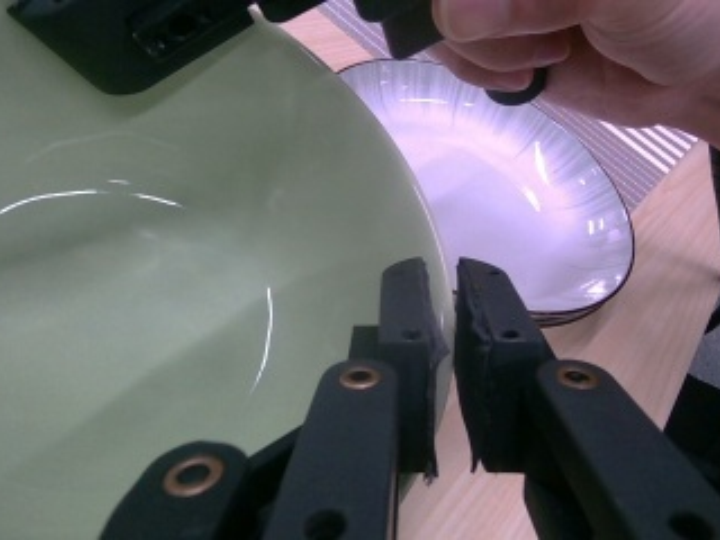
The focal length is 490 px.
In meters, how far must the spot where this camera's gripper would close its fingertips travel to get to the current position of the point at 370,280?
0.023

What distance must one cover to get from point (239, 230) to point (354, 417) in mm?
105

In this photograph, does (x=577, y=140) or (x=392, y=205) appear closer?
(x=392, y=205)

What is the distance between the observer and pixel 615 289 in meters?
0.217

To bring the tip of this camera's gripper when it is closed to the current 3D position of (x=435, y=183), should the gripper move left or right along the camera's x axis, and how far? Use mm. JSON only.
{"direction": "right", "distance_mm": 24}

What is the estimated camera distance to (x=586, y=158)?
283 mm

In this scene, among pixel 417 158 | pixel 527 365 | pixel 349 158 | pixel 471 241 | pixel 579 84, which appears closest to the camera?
pixel 527 365

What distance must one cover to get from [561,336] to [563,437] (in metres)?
0.199

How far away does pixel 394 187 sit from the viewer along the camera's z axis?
117 millimetres

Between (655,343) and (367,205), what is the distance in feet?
0.725

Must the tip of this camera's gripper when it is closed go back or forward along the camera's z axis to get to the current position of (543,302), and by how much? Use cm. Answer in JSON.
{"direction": "forward", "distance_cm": 10.7}

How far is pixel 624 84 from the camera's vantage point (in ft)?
0.512

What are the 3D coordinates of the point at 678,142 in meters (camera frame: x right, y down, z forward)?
(0.298, -0.119, 0.432)

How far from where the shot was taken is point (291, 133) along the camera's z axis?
0.418 ft

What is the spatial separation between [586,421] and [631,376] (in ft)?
0.710

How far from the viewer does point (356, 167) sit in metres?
0.123

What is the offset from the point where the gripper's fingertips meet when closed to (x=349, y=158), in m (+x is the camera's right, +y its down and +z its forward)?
(-0.020, -0.035, 0.011)

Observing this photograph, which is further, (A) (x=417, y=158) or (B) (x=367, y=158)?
(A) (x=417, y=158)

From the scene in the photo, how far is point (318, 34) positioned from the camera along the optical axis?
1.151ft

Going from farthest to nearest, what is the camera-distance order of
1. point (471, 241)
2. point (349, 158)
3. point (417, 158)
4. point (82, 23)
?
point (417, 158), point (471, 241), point (349, 158), point (82, 23)

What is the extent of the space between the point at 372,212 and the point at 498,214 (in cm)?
16.4

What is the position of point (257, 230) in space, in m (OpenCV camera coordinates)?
(-0.032, -0.012, 0.156)

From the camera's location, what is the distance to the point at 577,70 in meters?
0.159

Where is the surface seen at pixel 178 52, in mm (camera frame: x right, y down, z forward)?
(-37, -45, 104)

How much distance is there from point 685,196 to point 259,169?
1.230ft

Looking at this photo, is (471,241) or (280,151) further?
(471,241)

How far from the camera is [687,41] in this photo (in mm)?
124
